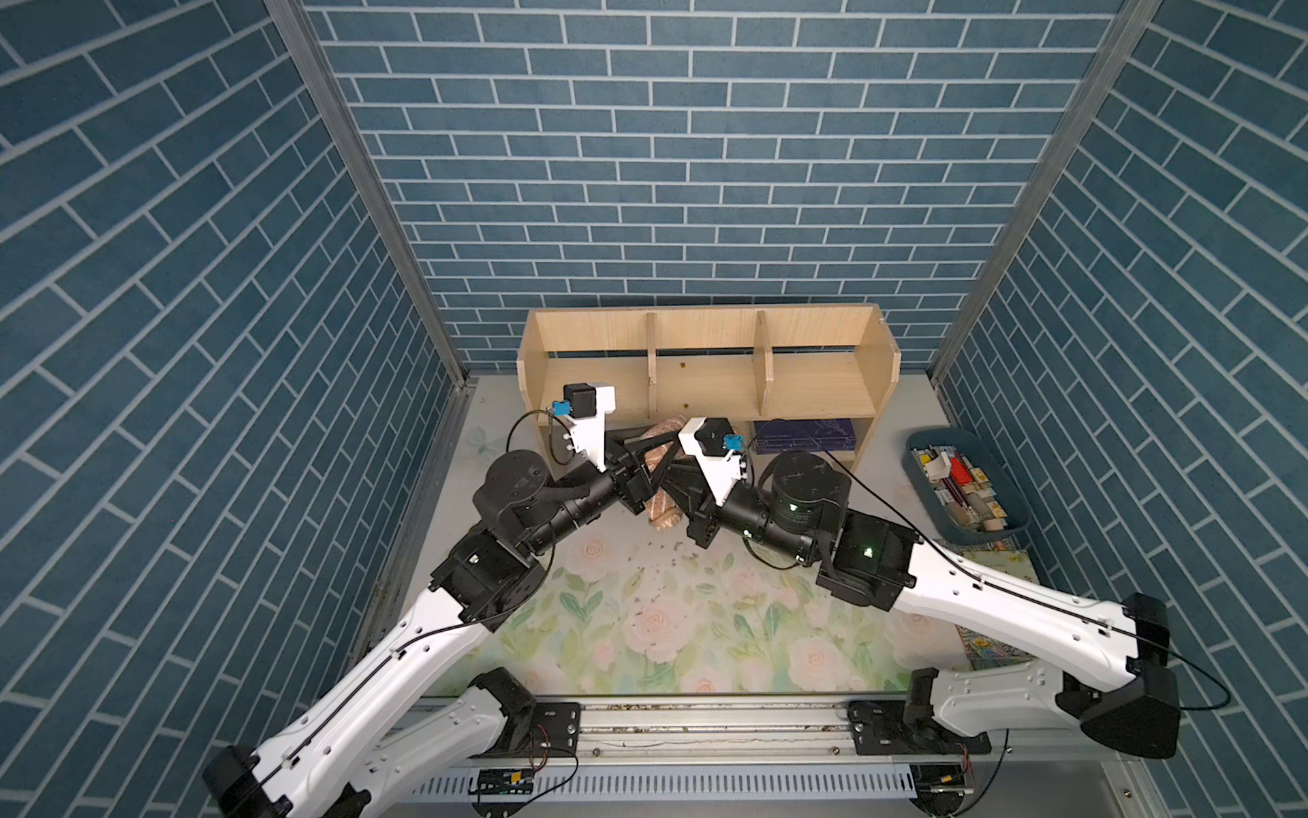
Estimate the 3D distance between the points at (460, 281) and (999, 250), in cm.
110.5
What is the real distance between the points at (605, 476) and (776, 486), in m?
0.186
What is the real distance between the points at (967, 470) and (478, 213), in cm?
109.2
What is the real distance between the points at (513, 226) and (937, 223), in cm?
82.6
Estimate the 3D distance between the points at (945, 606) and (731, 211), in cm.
76.3
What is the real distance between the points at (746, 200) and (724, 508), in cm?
64.2
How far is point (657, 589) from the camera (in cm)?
89.2
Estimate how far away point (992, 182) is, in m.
0.916
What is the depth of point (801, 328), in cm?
86.0
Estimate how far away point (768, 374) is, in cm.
76.1
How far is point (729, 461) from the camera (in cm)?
50.3
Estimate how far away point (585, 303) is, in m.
1.113
